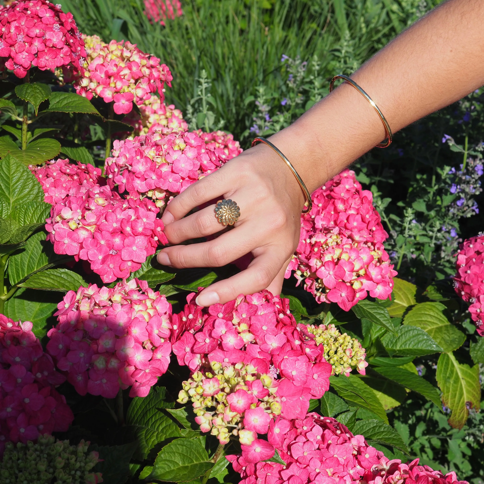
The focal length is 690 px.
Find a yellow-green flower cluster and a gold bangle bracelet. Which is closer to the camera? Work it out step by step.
Yellow-green flower cluster: at (222, 399), depth ≈ 44.2 cm
Gold bangle bracelet: at (293, 170), depth ≈ 55.4 cm
Compare the depths: 44.2 < 55.4
Closer: yellow-green flower cluster
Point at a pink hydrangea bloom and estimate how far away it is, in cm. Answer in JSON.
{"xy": [325, 457], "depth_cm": 47.5}
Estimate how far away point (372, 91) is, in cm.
56.7
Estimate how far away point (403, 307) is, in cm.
73.8
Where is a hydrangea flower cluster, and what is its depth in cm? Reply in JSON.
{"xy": [255, 363], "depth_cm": 45.0}
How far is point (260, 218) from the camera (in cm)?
51.8
